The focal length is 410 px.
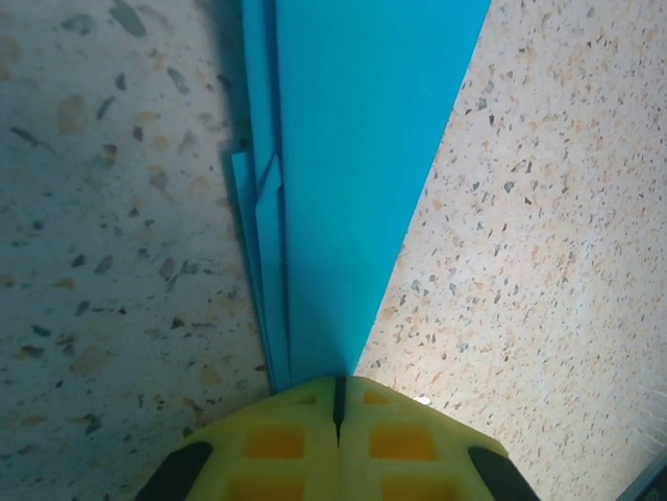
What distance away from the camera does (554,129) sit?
11.8 centimetres

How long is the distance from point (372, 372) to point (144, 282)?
0.060 m

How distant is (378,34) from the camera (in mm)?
65

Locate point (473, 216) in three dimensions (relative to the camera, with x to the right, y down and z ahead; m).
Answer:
(0.037, -0.009, 0.107)

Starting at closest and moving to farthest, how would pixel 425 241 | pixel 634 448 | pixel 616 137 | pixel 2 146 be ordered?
1. pixel 2 146
2. pixel 425 241
3. pixel 616 137
4. pixel 634 448

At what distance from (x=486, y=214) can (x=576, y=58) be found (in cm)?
5.4

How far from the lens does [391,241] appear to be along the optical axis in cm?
8.0

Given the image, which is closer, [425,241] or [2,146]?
[2,146]

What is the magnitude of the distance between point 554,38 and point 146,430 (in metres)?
0.133

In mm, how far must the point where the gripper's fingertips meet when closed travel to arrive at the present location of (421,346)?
29

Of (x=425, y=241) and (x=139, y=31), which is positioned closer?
(x=139, y=31)

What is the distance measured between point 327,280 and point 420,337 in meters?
0.043

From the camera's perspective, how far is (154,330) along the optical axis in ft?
0.219

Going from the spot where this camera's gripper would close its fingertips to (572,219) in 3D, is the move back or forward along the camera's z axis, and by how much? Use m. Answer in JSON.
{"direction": "forward", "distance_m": 0.046}

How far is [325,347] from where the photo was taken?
8.2 cm

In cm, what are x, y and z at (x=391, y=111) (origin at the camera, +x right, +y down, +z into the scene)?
(1.0, -2.4, 7.1)

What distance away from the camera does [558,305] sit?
15.1 cm

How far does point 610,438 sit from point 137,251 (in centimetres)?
28.3

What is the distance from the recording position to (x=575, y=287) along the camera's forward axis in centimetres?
15.5

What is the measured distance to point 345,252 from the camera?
76mm

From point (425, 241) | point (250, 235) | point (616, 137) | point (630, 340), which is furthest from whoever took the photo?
point (630, 340)

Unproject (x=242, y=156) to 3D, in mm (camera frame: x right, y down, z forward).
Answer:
(-15, -15, 66)

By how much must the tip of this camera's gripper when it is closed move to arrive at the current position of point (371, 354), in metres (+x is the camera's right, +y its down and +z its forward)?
(0.008, -0.009, 0.006)

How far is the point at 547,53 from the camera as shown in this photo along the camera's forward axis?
0.352 feet

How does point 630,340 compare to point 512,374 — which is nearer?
point 512,374

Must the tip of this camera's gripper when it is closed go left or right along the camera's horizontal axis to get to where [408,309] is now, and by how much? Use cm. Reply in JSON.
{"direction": "right", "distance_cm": 1.7}

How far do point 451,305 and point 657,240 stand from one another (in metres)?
0.150
